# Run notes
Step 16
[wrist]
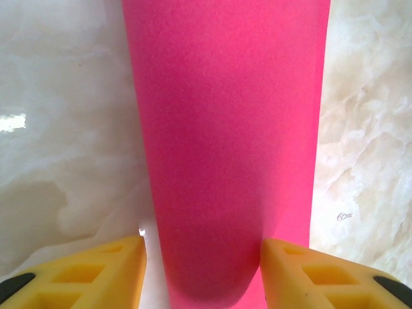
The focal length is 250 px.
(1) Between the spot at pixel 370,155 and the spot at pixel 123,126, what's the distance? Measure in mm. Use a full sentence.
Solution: The real-world distance between the spot at pixel 370,155 and the spot at pixel 123,126 is approximately 140 millimetres.
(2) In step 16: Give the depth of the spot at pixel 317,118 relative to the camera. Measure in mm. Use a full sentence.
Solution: The spot at pixel 317,118 sits 119 millimetres from the camera.
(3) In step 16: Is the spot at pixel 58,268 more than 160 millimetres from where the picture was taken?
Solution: Nope
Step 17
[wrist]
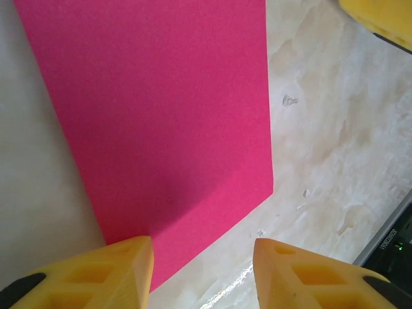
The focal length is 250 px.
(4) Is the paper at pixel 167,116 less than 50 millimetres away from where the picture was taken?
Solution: Nope
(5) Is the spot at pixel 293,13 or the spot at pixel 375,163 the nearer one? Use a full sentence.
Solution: Of the spot at pixel 293,13 and the spot at pixel 375,163, the shallower in depth is the spot at pixel 293,13.
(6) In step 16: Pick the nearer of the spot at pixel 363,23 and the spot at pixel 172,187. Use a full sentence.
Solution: Checking the spot at pixel 363,23 against the spot at pixel 172,187, the one with less depth is the spot at pixel 172,187.
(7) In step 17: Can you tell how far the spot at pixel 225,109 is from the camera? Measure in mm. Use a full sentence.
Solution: The distance from the camera to the spot at pixel 225,109 is 112 millimetres.
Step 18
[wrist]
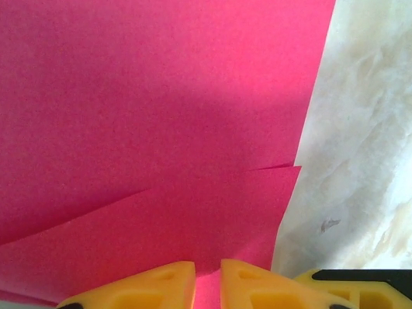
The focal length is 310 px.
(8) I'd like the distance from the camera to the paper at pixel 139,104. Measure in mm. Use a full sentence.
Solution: The estimated depth of the paper at pixel 139,104 from the camera is 65 millimetres.
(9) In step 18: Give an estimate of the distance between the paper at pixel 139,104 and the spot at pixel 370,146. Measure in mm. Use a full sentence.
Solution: The direct distance between the paper at pixel 139,104 and the spot at pixel 370,146 works out to 111 millimetres.
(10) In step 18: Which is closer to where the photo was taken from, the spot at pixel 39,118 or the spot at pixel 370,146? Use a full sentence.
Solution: Weighing the spot at pixel 39,118 against the spot at pixel 370,146 for camera distance, the nearer is the spot at pixel 39,118.
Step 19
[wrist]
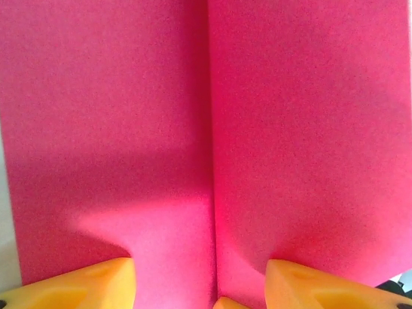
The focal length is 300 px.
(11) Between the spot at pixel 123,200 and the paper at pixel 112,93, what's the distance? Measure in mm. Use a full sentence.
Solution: The segment joining the spot at pixel 123,200 and the paper at pixel 112,93 has a length of 29 millimetres.
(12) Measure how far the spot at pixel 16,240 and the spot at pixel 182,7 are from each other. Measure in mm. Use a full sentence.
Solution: The spot at pixel 16,240 and the spot at pixel 182,7 are 68 millimetres apart.
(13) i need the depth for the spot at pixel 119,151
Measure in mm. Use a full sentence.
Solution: The spot at pixel 119,151 appears at a camera distance of 74 millimetres.
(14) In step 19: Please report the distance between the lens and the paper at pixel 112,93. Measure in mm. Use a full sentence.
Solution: The distance between the lens and the paper at pixel 112,93 is 69 millimetres.
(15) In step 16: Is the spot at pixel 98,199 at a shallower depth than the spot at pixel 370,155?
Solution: Yep
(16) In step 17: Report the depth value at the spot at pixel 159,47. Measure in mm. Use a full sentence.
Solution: The spot at pixel 159,47 sits 87 millimetres from the camera.
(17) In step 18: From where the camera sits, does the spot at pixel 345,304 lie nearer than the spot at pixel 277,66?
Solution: Yep
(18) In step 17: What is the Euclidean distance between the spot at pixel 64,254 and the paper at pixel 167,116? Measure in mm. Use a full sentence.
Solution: A straight line from the spot at pixel 64,254 to the paper at pixel 167,116 would be 60 millimetres long.
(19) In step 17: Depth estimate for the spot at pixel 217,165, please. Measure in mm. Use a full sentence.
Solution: The estimated depth of the spot at pixel 217,165 from the camera is 117 millimetres.
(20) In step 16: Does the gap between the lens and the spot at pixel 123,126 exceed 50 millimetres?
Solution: Yep
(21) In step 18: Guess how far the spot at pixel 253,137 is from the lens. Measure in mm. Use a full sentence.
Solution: Along the camera's viewing axis, the spot at pixel 253,137 is 88 millimetres out.
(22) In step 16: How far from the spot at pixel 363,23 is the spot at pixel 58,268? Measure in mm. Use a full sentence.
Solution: From the spot at pixel 58,268 to the spot at pixel 363,23 it is 156 millimetres.
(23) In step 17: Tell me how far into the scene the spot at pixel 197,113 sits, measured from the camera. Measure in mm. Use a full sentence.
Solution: From where the picture was taken, the spot at pixel 197,113 is about 103 millimetres away.
